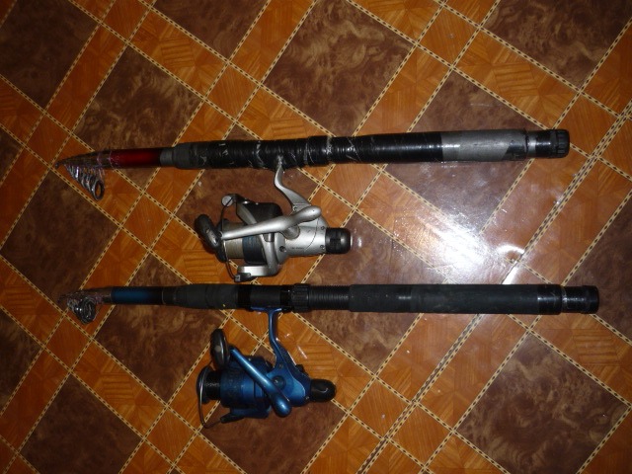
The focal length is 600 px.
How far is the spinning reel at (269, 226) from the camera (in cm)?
60.2
